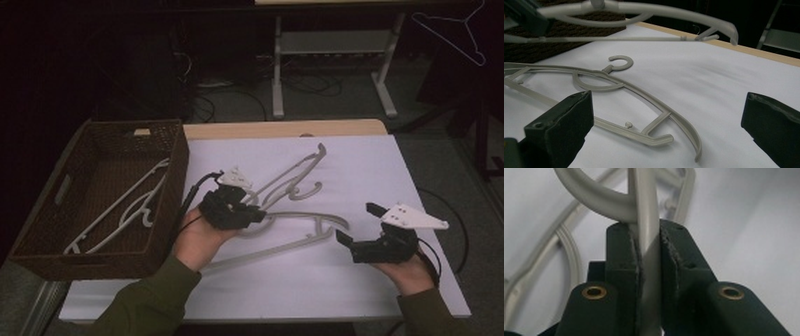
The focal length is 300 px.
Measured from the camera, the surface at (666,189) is 28 cm away.
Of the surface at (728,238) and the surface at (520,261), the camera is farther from the surface at (728,238).
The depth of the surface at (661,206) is 27 cm.
